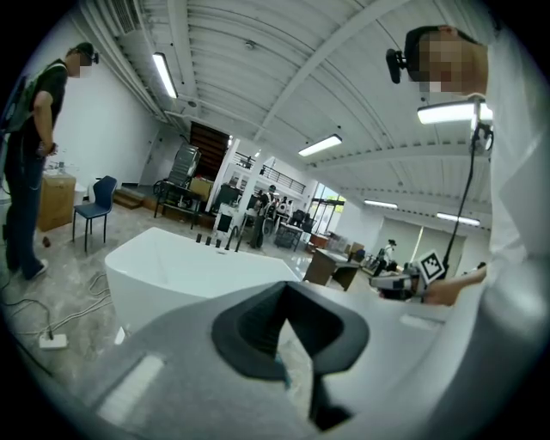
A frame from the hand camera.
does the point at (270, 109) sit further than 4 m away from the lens no
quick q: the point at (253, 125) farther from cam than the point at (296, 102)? yes
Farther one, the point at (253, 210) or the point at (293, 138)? the point at (253, 210)
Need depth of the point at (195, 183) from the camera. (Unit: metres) 2.99 m
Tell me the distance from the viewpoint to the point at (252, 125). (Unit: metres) 2.86 m
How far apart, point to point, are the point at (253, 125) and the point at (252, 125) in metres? 0.06 m
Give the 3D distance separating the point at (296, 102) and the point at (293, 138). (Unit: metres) 1.19 m
